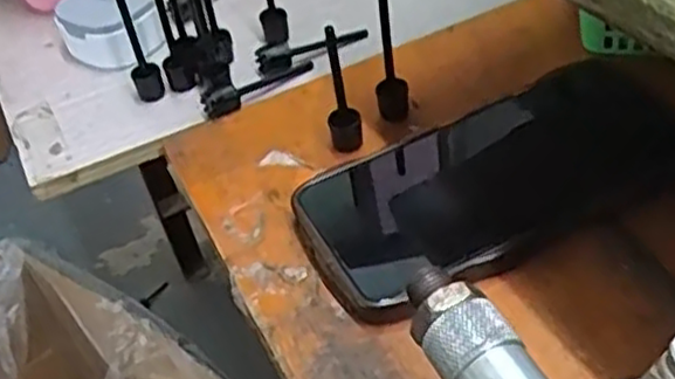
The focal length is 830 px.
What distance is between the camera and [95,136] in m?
0.422

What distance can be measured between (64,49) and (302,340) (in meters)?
0.257

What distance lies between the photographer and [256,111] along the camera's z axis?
41.2 centimetres

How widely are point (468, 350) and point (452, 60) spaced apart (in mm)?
232

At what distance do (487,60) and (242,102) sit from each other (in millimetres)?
125

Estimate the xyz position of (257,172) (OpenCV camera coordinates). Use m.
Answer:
(-0.037, -0.008, 0.384)

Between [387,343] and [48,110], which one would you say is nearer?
[387,343]

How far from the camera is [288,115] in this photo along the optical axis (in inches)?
15.94

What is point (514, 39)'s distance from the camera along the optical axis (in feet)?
1.401

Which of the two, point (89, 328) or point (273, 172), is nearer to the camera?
point (273, 172)

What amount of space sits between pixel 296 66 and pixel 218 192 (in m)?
0.093

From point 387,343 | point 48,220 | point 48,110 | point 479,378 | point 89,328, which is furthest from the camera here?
point 48,220

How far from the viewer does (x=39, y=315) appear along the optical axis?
81.6 centimetres

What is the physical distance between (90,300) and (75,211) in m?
0.774

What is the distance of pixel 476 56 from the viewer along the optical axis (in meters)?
0.421

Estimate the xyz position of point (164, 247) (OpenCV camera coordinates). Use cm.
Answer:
(-27.8, 9.3, 133.7)

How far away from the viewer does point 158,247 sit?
132.9cm

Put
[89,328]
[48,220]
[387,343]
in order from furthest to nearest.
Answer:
1. [48,220]
2. [89,328]
3. [387,343]

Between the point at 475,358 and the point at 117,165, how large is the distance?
0.253m

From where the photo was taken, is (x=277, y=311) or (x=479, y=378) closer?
(x=479, y=378)

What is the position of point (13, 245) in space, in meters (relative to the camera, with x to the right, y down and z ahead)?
(-0.278, 0.048, 0.717)

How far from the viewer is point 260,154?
39.0 centimetres

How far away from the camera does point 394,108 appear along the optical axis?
1.279 ft
